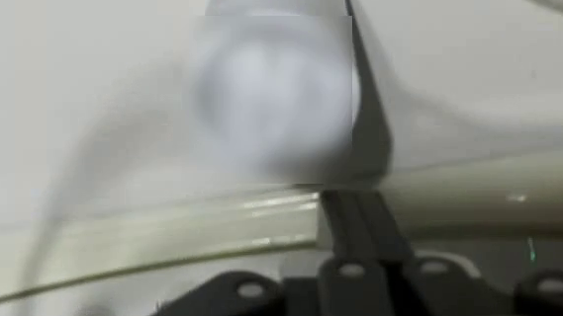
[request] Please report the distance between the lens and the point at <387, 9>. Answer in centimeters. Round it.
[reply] It's 25 cm away.
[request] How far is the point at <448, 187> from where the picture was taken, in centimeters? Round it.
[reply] Estimated at 27 cm.
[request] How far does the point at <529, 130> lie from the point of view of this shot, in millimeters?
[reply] Looks like 271 mm.
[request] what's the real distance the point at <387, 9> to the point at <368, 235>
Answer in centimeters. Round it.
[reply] I'd say 12 cm.
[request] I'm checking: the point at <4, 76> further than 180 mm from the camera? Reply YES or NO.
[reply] YES
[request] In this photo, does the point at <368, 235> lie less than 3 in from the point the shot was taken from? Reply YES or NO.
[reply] NO
